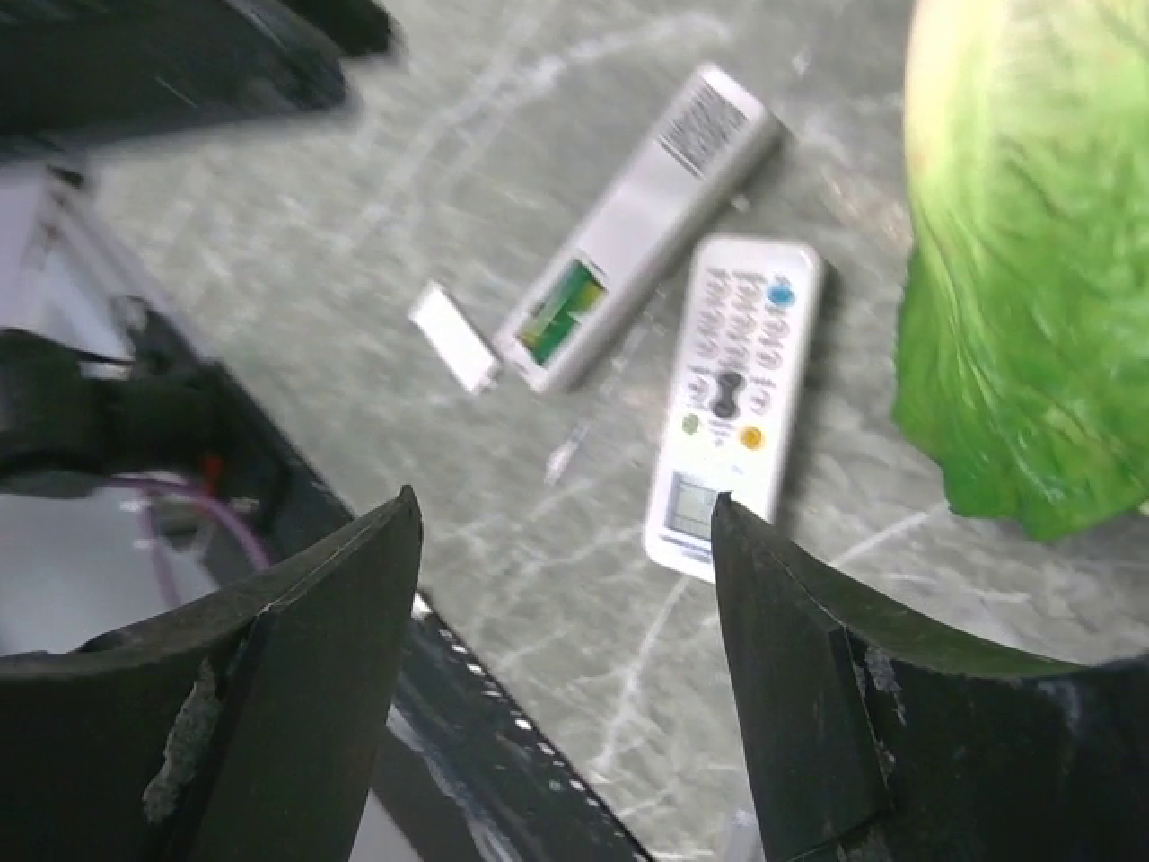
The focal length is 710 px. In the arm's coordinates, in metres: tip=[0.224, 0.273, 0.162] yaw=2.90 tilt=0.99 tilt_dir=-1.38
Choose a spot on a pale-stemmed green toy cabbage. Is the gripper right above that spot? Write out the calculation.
Pale-stemmed green toy cabbage: pixel (1024, 331)
Spot straight below the gripper: (769, 474)
Error right in the image: about 0.081 m
Error up in the image: about 0.042 m
Image right, in the arm's axes = (cos(yaw), sin(yaw)) = (cos(2.90), sin(2.90)) = (-0.971, 0.239)
Image up, in the arm's axes = (-sin(yaw), cos(yaw)) = (-0.239, -0.971)
Move = error right * image right + error up * image up = 0.081 * (-0.971, 0.239) + 0.042 * (-0.239, -0.971) = (-0.089, -0.021) m
Goal = tip + move = (0.224, 0.273) + (-0.089, -0.021) = (0.135, 0.252) m
Distance to move = sqrt((-0.089)^2 + (-0.021)^2) = 0.091 m
Lined up (within 0.02 m)? 0.091 >= 0.02, so no
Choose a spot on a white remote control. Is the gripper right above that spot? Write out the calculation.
White remote control: pixel (756, 288)
Spot straight below the gripper: (769, 474)
Error right in the image: about -0.005 m
Error up in the image: about 0.068 m
Image right, in the arm's axes = (cos(yaw), sin(yaw)) = (cos(2.90), sin(2.90)) = (-0.971, 0.239)
Image up, in the arm's axes = (-sin(yaw), cos(yaw)) = (-0.239, -0.971)
Move = error right * image right + error up * image up = -0.005 * (-0.971, 0.239) + 0.068 * (-0.239, -0.971) = (-0.011, -0.067) m
Goal = tip + move = (0.224, 0.273) + (-0.011, -0.067) = (0.213, 0.206) m
Distance to move = sqrt((-0.011)^2 + (-0.067)^2) = 0.068 m
Lined up (within 0.02 m)? 0.068 >= 0.02, so no
